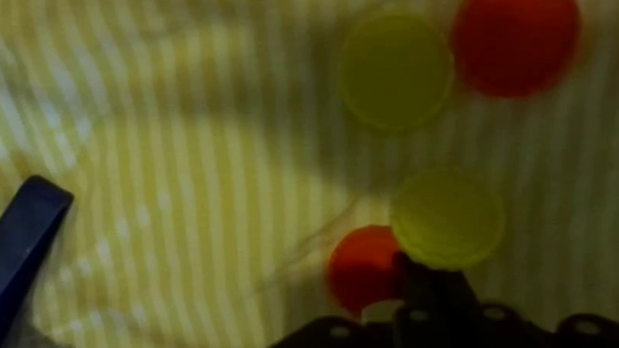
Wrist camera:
[INFO] the yellow disc located at (397,60) breadth: 3.1 cm
[INFO] Distance (the red disc located at (363,257), the yellow disc located at (397,60)): 5.8 cm
